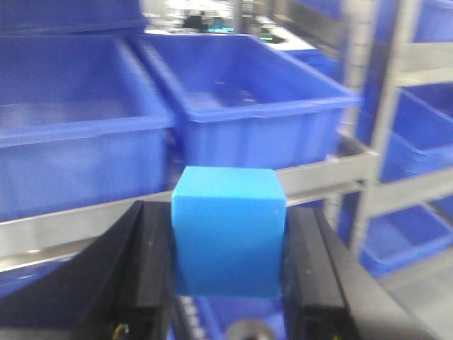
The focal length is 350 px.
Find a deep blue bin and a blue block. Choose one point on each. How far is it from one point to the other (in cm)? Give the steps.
Deep blue bin: at (83, 115), depth ≈ 80.6 cm
Blue block: at (228, 210), depth ≈ 10.5 cm
Offset in the image plane ≈ 32.6 cm
Depth offset = 80.6 − 10.5 = 70.1 cm
Distance = √(offset in the image plane² + depth offset²) = √(32.6² + 70.1²) = 77.3 cm
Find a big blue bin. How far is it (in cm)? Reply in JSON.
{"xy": [41, 17], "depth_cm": 81.6}
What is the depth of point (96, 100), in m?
0.859
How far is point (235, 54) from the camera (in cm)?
97.5
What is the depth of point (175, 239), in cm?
10.8
